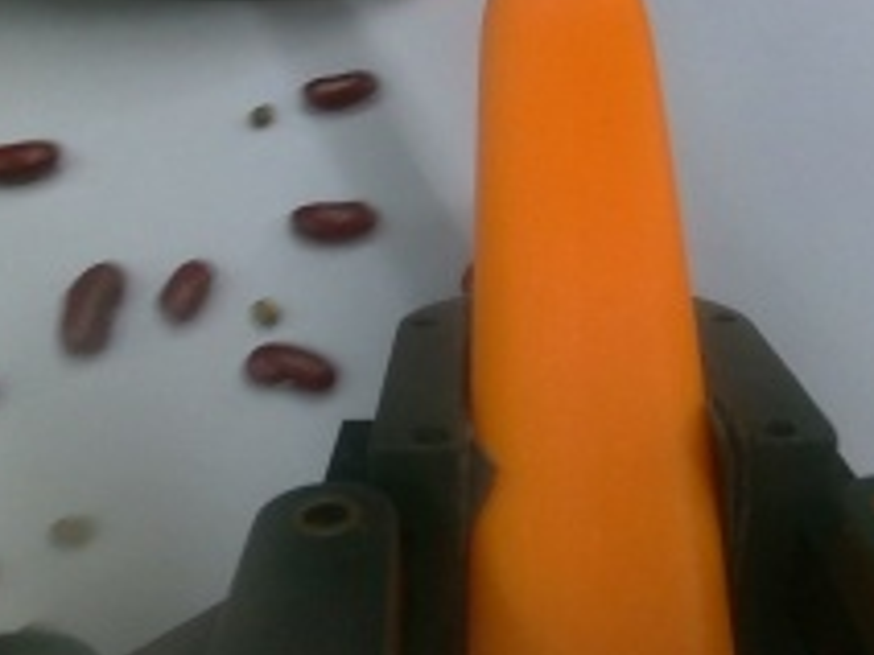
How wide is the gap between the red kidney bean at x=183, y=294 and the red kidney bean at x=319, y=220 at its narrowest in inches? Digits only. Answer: 0.7
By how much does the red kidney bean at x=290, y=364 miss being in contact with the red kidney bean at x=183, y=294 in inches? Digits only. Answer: 0.6
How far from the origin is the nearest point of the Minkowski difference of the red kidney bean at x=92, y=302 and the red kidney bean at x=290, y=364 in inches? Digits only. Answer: 0.9
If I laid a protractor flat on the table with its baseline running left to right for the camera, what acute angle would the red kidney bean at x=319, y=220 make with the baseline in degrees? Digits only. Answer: 5
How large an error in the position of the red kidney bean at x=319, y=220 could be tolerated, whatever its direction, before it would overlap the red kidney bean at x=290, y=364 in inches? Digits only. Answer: 0.9
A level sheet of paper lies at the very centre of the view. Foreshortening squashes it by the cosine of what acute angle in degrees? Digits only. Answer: 31
